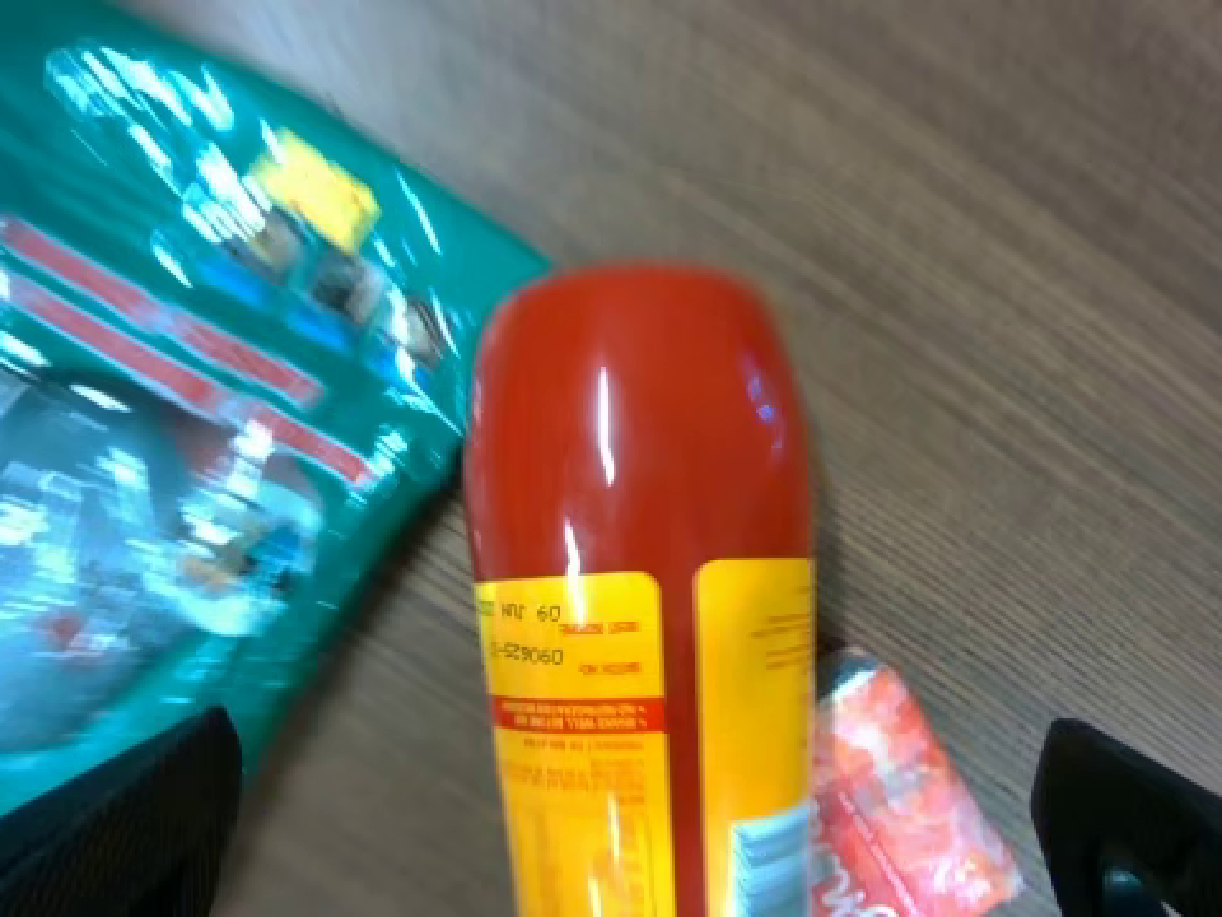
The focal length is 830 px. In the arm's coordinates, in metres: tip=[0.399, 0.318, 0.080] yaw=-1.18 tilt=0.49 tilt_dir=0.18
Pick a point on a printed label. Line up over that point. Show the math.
Printed label: at (568, 625)
Where the gripper would land: (616, 705)
Offset right in the picture ≈ -0.006 m
Offset up in the picture ≈ 0.011 m
Picture right, in the arm's axes = (cos(yaw), sin(yaw)) = (cos(-1.18), sin(-1.18)) = (0.381, -0.925)
Picture up, in the arm's axes = (-sin(yaw), cos(yaw)) = (0.925, 0.381)
Move = offset right * picture right + offset up * picture up = -0.006 * (0.381, -0.925) + 0.011 * (0.925, 0.381) = (0.008, 0.010) m
Goal = tip + move = (0.399, 0.318) + (0.008, 0.010) = (0.407, 0.328) m
Distance to move = sqrt(0.008^2 + 0.010^2) = 0.013 m
Lined up before the move (within 0.02 m)? 0.013 < 0.02, so yes
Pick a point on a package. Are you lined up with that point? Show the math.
Package: at (166, 294)
Where the gripper would land: (616, 705)
Offset right in the picture ≈ -0.086 m
Offset up in the picture ≈ 0.070 m
Picture right, in the arm's axes = (cos(yaw), sin(yaw)) = (cos(-1.18), sin(-1.18)) = (0.381, -0.925)
Picture up, in the arm's axes = (-sin(yaw), cos(yaw)) = (0.925, 0.381)
Move = offset right * picture right + offset up * picture up = -0.086 * (0.381, -0.925) + 0.070 * (0.925, 0.381) = (0.032, 0.106) m
Goal = tip + move = (0.399, 0.318) + (0.032, 0.106) = (0.431, 0.424) m
Distance to move = sqrt(0.032^2 + 0.106^2) = 0.111 m
Lined up (within 0.02 m)? 0.111 >= 0.02, so no
